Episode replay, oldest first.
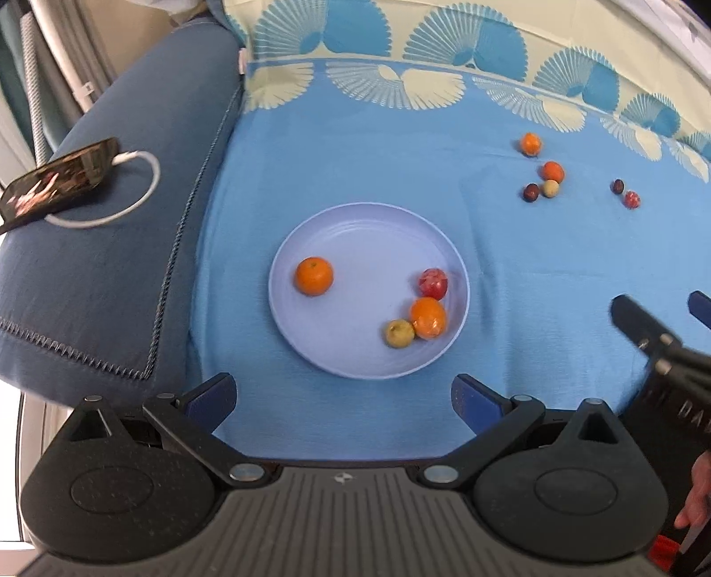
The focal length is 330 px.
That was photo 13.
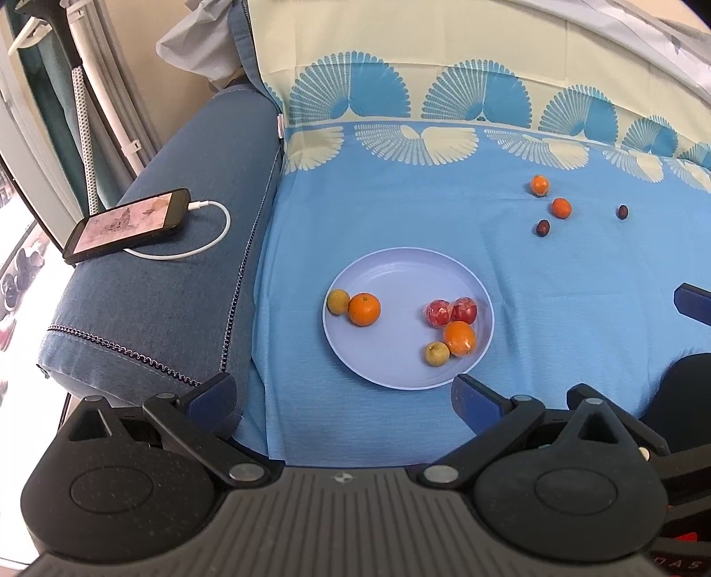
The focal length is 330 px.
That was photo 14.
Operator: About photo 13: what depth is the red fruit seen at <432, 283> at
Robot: The depth is 316 mm.
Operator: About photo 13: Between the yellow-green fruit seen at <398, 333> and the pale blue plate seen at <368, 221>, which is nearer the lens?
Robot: The yellow-green fruit is closest.
